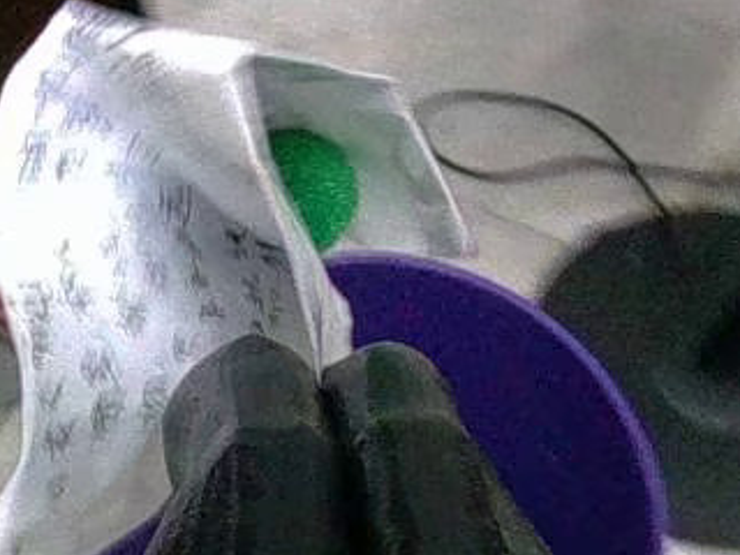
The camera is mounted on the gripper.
* **the crumpled white paper at (x=144, y=237) depth from viewpoint:** 0.129 meters
* **viewer distance to the spot at pixel (x=415, y=526):** 0.067 meters
* **distance camera to the spot at pixel (x=301, y=403):** 0.085 meters
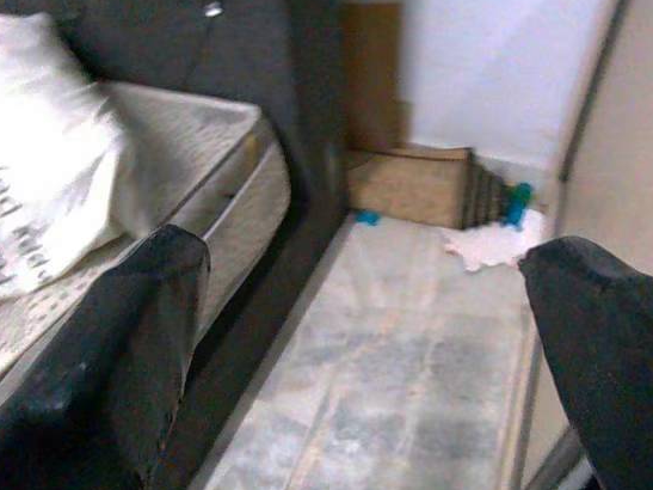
* **the spot at pixel (x=373, y=294) depth from viewpoint:** 1.076 meters
* **viewer distance to the spot at pixel (x=437, y=363):** 0.948 meters
* **distance camera to the spot at pixel (x=216, y=23):** 0.821 meters
